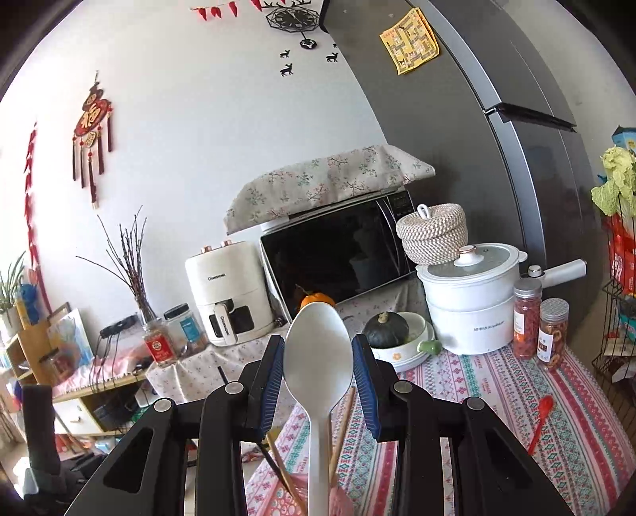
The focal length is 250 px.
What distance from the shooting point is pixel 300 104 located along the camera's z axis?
0.854m

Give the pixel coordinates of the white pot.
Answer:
(469, 314)

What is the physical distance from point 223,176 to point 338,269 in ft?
1.984

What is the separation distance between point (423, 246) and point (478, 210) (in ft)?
1.053

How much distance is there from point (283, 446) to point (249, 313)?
396 mm

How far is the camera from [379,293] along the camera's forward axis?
0.708m

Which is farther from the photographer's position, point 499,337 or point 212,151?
point 212,151

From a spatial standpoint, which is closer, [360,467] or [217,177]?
[360,467]

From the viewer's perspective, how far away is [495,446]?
49 millimetres

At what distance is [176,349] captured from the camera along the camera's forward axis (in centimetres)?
66.1

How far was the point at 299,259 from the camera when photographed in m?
0.619

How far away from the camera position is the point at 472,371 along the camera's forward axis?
372 millimetres

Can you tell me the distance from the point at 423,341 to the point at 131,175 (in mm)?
1220

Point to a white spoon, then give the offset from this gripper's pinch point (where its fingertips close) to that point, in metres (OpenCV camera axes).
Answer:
(318, 357), offset (-0.002, 0.007, 0.002)

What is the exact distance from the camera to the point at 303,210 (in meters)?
0.594

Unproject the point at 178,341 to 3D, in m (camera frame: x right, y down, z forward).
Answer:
(-0.443, 0.194, 0.662)

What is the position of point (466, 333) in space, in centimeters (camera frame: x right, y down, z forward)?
(27.5, 10.1, 39.4)

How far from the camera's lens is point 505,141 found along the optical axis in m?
0.395

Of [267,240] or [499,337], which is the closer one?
[499,337]

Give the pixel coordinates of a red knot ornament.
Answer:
[92, 131]
